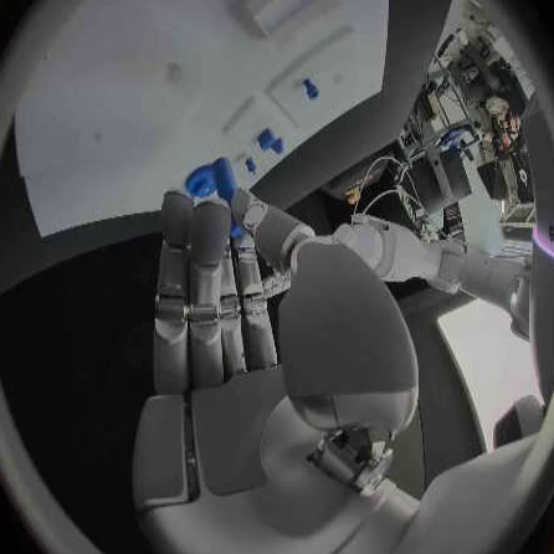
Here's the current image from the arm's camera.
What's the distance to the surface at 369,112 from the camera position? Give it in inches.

9.9 in.

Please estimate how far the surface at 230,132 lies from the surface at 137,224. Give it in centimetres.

20.5 cm.

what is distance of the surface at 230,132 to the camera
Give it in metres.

0.174 m.

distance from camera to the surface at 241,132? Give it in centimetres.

18.3 cm.

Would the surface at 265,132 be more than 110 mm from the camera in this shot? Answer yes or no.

Yes.

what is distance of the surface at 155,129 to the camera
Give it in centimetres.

11.2 cm.

